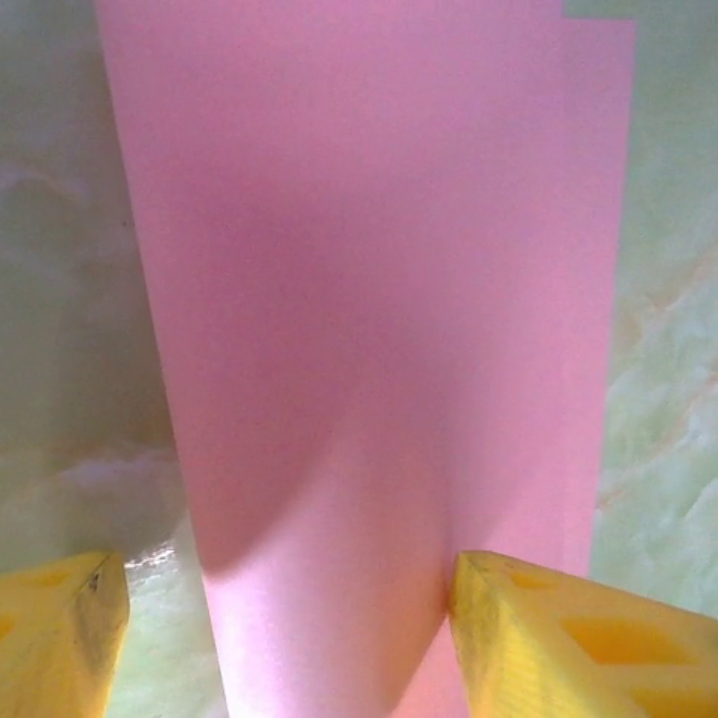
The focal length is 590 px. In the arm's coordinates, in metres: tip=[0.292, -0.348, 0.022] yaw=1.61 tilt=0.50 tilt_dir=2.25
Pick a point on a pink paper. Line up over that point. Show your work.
Pink paper: at (377, 186)
Going straight down, the gripper lands at: (276, 529)
Error right in the picture ≈ 0.015 m
Error up in the picture ≈ 0.056 m
Picture right, in the arm's axes = (cos(yaw), sin(yaw)) = (cos(1.61), sin(1.61)) = (-0.039, 0.999)
Picture up, in the arm's axes = (-sin(yaw), cos(yaw)) = (-0.999, -0.039)
Move = error right · picture right + error up · picture up = 0.015 · (-0.039, 0.999) + 0.056 · (-0.999, -0.039) = (-0.057, 0.013) m
Goal = tip + move = (0.292, -0.348) + (-0.057, 0.013) = (0.235, -0.335) m
Length of the move = √((-0.057)² + 0.013²) = 0.058 m
Lined up before the move (within 0.02 m)? 0.058 ≥ 0.02, so no
